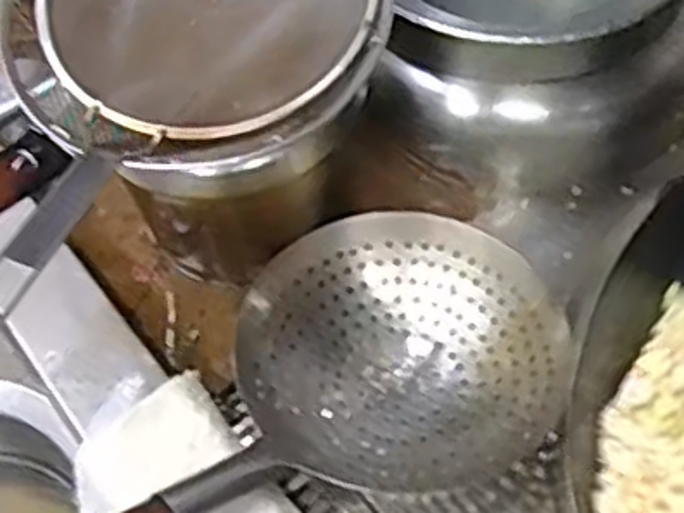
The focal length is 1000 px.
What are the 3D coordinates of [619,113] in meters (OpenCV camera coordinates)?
(0.231, -0.124, 0.878)

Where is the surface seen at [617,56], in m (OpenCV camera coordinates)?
(0.229, -0.171, 0.869)

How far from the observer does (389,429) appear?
78.3cm

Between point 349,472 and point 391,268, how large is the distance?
0.546 feet

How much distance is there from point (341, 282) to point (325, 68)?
8.13 inches

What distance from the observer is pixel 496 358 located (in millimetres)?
792

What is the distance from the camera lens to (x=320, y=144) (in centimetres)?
70.6

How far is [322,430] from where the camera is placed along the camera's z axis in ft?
2.530

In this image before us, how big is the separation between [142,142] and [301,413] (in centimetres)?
24.7

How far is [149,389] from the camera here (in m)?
0.739

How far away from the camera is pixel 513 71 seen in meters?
0.895

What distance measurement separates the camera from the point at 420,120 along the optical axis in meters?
0.905

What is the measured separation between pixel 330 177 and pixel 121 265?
19.6 cm

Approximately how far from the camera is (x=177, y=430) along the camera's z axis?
706 mm

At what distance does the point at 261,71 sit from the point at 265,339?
21.3cm

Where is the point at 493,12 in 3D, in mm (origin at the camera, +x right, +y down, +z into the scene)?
(150, -247, 1018)

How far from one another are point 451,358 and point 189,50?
1.031ft

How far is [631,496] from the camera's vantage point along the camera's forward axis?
0.589m
